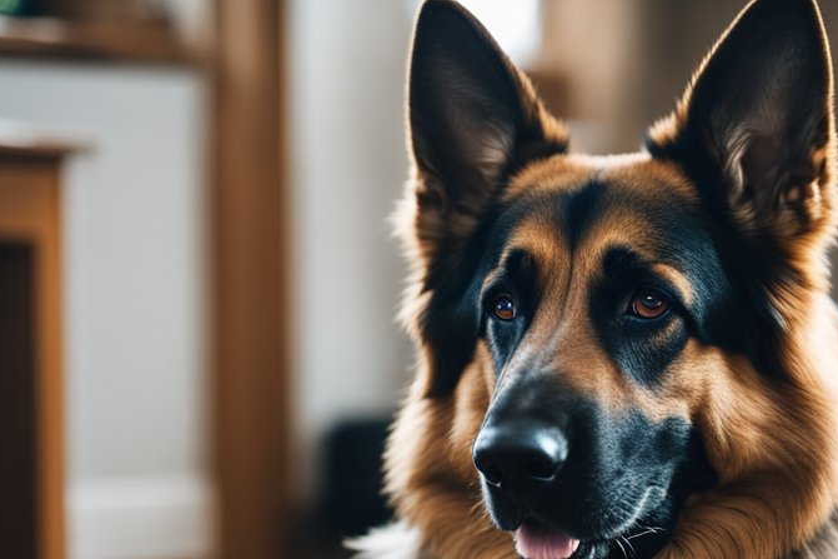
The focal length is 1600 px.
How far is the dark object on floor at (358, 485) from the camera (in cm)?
464.8
